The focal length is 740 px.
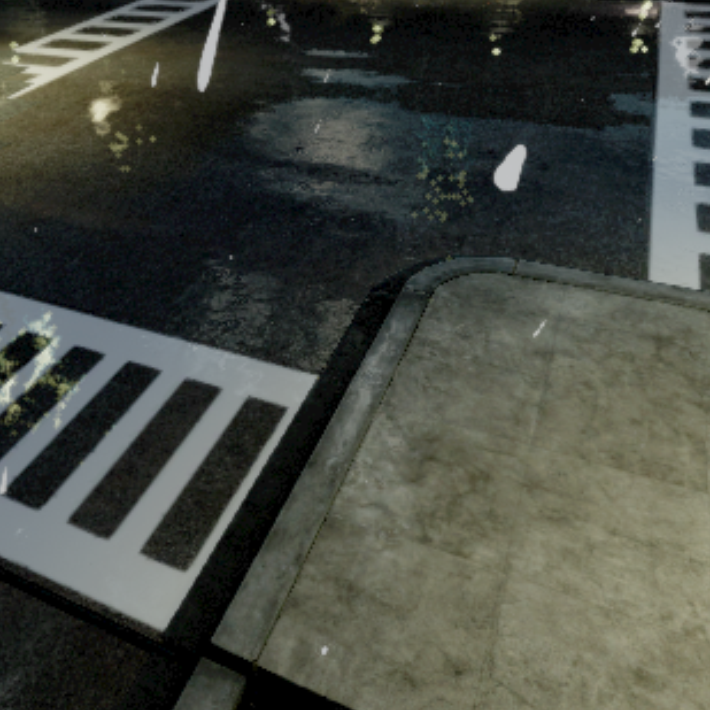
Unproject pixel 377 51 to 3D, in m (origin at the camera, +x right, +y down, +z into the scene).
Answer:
(0.52, -7.00, 16.25)

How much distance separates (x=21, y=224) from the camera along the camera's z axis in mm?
9763

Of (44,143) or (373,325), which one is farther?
(44,143)

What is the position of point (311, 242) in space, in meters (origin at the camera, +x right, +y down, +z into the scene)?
(-0.60, -1.48, 9.45)

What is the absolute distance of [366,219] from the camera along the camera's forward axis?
994 centimetres

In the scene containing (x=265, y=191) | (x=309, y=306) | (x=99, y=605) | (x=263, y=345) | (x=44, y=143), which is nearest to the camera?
(x=99, y=605)

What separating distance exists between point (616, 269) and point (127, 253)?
234 inches

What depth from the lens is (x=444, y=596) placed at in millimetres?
5362

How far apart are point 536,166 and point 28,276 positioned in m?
7.51

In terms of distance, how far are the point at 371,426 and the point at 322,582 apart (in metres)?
1.53

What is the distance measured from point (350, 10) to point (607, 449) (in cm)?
1683

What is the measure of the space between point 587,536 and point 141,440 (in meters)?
3.67

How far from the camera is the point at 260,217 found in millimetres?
9971

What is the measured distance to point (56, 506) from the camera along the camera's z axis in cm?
608

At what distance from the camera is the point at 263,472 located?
636 centimetres

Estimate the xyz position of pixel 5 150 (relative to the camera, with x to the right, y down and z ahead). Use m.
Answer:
(-6.16, -3.56, 11.84)

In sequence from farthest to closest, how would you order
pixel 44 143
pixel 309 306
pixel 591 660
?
pixel 44 143 > pixel 309 306 > pixel 591 660

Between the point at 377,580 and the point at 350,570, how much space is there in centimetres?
19

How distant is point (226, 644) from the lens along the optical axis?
4977 millimetres

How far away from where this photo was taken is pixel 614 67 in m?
15.0

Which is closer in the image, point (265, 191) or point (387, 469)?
point (387, 469)

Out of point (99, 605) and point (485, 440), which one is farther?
point (485, 440)

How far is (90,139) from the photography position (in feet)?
40.1
